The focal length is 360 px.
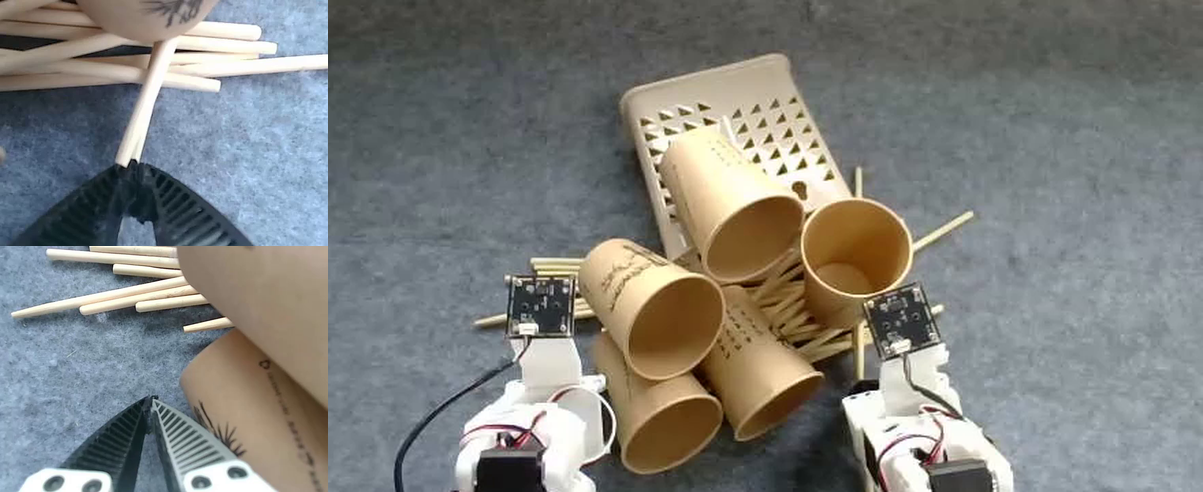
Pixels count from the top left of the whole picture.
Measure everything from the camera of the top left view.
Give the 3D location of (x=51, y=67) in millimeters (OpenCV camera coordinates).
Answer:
(-40, -20, 125)

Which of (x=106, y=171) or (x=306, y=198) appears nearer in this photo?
(x=106, y=171)

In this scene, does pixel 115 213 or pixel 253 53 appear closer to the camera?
pixel 115 213

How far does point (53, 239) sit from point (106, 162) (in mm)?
48

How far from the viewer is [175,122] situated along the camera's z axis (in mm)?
138

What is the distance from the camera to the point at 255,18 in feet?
0.474

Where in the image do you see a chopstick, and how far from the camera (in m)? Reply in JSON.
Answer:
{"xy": [150, 89], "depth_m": 0.121}

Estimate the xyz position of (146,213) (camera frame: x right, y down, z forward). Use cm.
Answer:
(-0.5, 2.8, 11.3)

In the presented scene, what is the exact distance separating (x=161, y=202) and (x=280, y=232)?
0.059 meters

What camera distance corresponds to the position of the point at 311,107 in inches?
5.63

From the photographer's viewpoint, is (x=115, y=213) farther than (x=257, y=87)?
No

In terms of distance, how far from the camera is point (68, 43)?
120 mm

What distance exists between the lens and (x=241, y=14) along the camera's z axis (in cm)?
14.4

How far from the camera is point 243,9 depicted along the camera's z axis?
14.4 cm

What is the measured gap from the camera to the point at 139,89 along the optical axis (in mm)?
138

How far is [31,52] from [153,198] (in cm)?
6.4

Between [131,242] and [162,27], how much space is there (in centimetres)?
7.9

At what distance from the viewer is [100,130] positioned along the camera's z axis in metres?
0.136
